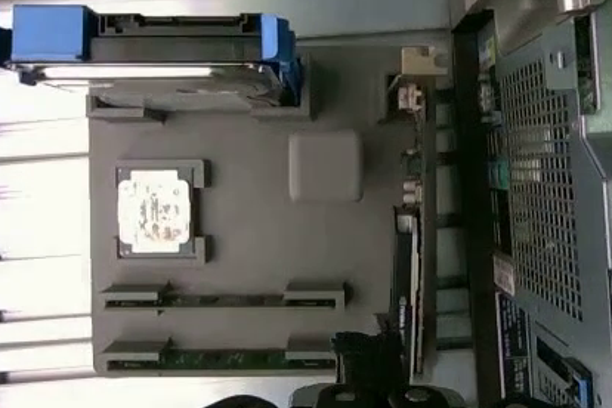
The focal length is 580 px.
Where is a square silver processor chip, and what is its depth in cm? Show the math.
Location: (153, 194)
Opposite edges: (154, 170), (154, 253)
Size in pixels = 253 − 170 = 83 px
Physical size ≈ 5.0 cm
Distance from the camera = focal length × physical size ÷ size in pixels = 580 × 5.0 ÷ 83 = 34.9 cm
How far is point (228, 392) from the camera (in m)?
0.372
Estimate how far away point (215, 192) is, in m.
0.362
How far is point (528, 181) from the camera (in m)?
0.284
